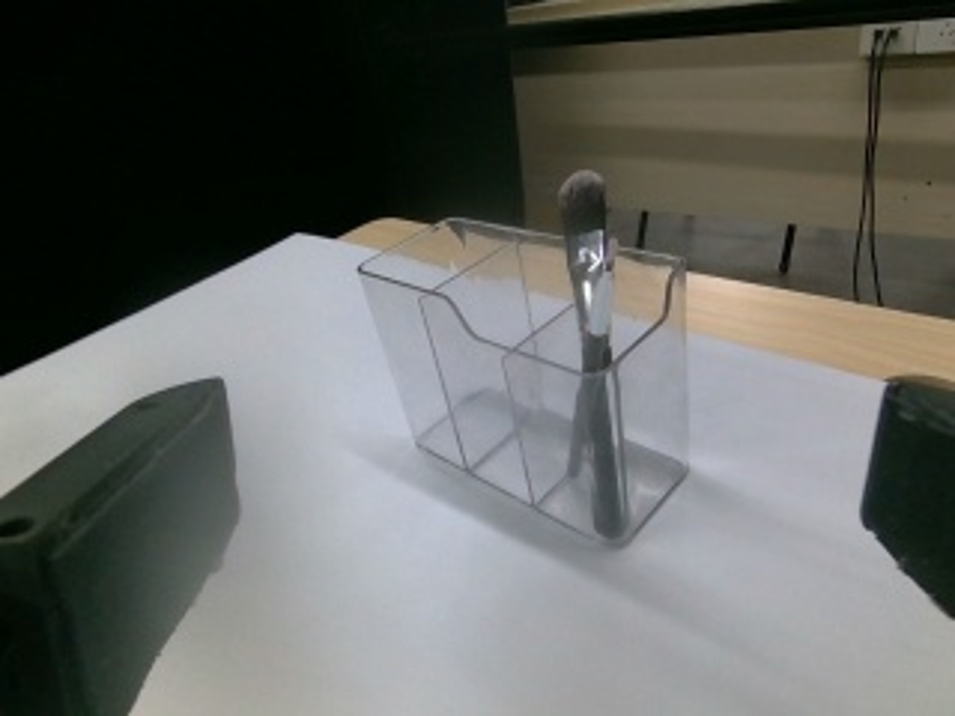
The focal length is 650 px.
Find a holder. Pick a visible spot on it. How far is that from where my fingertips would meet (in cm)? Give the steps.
Where the fingertips would meet: at (539, 394), depth ≈ 11.2 cm
Holder: at (529, 374), depth ≈ 22.9 cm
Forward = object depth - fingertip depth = 22.9 - 11.2 = 11.7 cm
Right of the fingertips ≈ 0.6 cm
Down from the fingertips ≈ 0.0 cm
Total distance = √(forward² + right² + down²) = √(11.7² + 0.6² + 0.0²) = 11.7 cm
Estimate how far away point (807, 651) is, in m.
0.205
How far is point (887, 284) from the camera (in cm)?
154.3
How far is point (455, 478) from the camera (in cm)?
30.4
